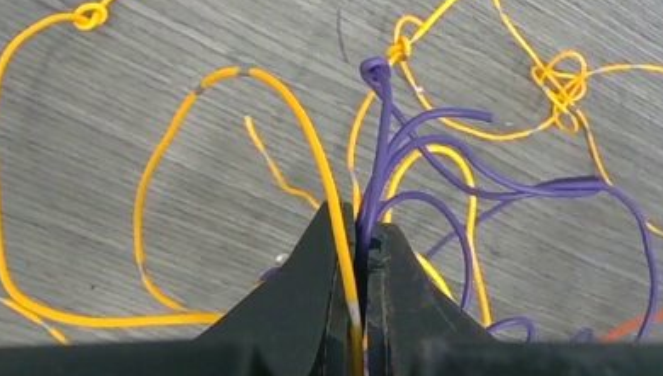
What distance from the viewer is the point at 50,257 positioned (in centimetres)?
21.0

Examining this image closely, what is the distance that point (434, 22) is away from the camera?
25.1 cm

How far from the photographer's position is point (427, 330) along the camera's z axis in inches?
3.45

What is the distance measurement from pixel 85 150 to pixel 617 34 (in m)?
0.198

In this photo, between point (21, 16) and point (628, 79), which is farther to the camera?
point (628, 79)

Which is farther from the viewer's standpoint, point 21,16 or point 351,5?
point 351,5

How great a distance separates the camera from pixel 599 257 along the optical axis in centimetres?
27.0

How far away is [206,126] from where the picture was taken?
22.5 centimetres

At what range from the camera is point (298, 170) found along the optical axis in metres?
0.234

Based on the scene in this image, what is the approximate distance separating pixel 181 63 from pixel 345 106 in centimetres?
5.4

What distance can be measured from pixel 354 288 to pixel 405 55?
147 mm

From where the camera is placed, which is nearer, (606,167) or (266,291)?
(266,291)

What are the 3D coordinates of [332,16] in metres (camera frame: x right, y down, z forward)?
(0.001, -0.056, 0.239)

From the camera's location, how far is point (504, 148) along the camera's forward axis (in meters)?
0.258

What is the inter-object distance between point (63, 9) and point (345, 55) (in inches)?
3.40

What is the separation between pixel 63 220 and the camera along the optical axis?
0.212 metres

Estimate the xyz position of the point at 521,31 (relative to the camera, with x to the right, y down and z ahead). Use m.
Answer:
(0.070, -0.057, 0.262)

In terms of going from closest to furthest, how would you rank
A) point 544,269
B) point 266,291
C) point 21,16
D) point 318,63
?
point 266,291 < point 21,16 < point 318,63 < point 544,269

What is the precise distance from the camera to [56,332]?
21.1 centimetres

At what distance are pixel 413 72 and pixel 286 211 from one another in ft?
0.212

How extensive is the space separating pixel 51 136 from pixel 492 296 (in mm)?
151

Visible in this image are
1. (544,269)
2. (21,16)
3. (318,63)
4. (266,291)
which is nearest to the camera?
(266,291)

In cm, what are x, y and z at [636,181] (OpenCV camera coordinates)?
(11.8, -0.3, 27.7)
